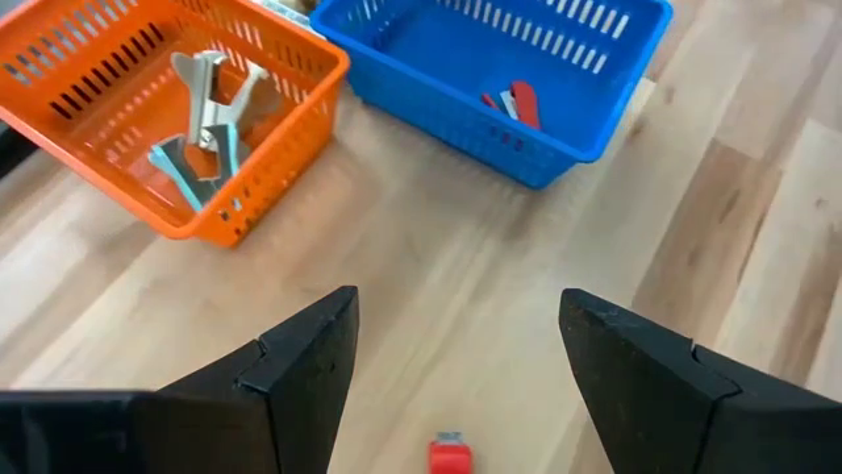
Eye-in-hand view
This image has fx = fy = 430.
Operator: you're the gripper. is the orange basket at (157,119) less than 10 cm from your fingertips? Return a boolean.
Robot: False
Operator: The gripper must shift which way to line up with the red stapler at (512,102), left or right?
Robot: Right.
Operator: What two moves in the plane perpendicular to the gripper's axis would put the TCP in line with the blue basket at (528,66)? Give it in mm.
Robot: Right by 56 mm, then up by 68 mm.
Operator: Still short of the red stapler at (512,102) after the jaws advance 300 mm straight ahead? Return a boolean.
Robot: False
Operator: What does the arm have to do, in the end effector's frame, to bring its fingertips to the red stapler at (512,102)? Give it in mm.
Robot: Right by 40 mm, then up by 47 mm, then forward by 163 mm.
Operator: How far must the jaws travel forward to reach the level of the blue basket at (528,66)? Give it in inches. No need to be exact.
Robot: 8 in.
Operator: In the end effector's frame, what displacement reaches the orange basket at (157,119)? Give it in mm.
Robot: Left by 170 mm, then up by 38 mm, then forward by 164 mm.
